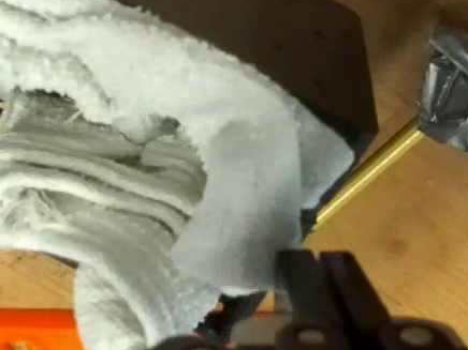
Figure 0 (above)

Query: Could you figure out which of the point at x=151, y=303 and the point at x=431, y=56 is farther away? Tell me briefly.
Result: It would be the point at x=431, y=56.
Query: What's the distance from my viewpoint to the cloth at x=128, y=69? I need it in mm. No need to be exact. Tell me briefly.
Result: 190 mm or so.
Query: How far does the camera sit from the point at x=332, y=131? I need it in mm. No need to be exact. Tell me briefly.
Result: The camera is 191 mm from the point at x=332, y=131.
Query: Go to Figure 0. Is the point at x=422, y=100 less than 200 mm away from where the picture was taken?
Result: No.
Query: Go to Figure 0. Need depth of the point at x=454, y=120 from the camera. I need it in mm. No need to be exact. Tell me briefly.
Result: It's about 316 mm away.
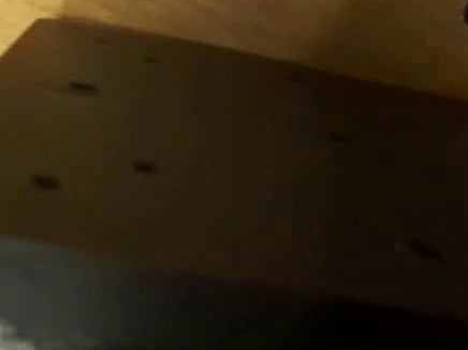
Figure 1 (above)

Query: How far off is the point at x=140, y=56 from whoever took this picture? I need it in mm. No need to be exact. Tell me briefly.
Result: Around 192 mm.
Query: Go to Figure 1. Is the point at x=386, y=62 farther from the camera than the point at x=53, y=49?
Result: Yes.
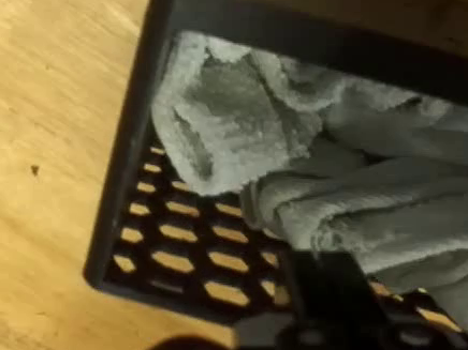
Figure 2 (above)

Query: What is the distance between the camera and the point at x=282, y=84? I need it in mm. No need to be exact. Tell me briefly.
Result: 222 mm, roughly.
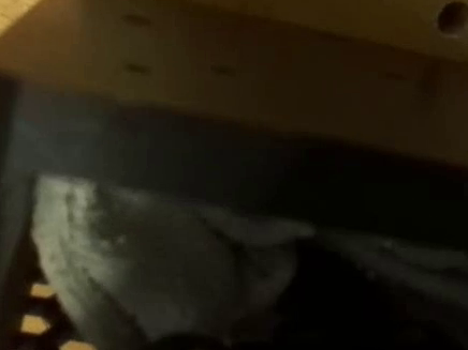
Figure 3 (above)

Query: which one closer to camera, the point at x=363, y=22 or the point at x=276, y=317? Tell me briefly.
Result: That's the point at x=276, y=317.
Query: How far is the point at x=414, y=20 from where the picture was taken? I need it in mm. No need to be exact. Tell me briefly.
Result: 221 mm or so.
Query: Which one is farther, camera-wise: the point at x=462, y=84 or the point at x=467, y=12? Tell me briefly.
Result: It's the point at x=467, y=12.
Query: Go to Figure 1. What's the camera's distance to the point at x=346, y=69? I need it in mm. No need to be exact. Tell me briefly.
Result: About 222 mm from the camera.
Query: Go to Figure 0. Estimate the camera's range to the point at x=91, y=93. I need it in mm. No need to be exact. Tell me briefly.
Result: 202 mm from the camera.
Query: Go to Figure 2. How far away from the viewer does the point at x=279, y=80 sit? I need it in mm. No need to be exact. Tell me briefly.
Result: Depth: 222 mm.
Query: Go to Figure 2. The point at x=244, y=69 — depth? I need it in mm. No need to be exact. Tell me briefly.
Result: Roughly 221 mm from the viewpoint.
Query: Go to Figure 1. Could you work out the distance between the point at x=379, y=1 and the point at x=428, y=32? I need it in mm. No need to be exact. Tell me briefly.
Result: They're about 16 mm apart.
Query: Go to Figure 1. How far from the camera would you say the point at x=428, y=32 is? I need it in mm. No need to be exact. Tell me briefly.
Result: It's 218 mm away.
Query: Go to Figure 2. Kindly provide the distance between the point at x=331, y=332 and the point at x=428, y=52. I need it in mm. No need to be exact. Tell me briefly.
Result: My estimate is 73 mm.
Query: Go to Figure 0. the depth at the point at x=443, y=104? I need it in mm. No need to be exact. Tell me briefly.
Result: Its depth is about 315 mm.
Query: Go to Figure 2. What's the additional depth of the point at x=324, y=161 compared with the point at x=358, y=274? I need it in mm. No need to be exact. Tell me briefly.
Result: The point at x=324, y=161 is farther by 75 mm.
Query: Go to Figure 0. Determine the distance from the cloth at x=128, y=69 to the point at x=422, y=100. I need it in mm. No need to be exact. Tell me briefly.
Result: Around 163 mm, point to point.
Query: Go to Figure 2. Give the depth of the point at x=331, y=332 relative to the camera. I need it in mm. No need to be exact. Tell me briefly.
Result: Looks like 127 mm.
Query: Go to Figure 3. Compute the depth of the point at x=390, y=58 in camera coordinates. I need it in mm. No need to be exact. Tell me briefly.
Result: That's 193 mm.
